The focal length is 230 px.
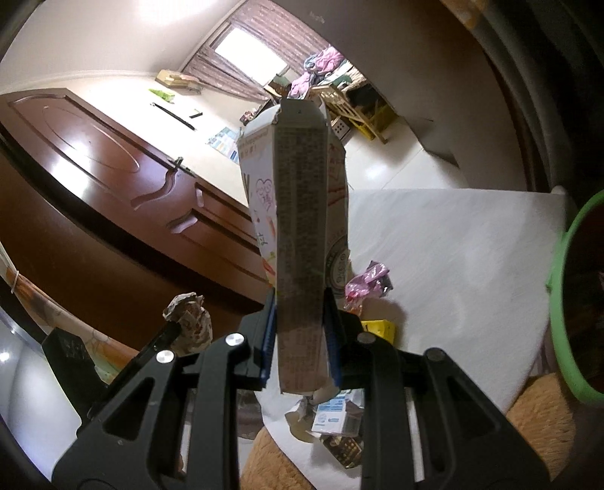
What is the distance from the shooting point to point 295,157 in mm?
79

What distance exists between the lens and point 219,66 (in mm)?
3277

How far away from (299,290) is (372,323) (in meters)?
0.249

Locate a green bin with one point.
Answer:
[558, 302]

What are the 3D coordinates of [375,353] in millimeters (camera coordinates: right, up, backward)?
(25, -39, -67)

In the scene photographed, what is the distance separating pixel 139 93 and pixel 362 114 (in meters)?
2.322

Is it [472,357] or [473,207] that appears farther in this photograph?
[473,207]

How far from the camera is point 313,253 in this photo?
90 mm

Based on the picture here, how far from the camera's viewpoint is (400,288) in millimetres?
336

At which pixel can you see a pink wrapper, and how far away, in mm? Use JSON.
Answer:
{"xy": [367, 281], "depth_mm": 355}

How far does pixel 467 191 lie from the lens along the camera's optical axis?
0.309 m

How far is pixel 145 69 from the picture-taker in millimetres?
2183

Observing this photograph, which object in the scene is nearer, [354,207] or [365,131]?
[354,207]

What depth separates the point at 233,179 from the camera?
1813 mm

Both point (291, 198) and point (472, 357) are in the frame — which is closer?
point (291, 198)

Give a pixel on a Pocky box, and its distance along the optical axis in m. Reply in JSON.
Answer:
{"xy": [298, 211], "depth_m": 0.085}

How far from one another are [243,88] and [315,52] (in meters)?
1.561

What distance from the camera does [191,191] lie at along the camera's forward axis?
1016 millimetres

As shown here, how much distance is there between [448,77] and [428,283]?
1.092ft

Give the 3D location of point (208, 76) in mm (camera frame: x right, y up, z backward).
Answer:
(-1741, 3049, -3370)
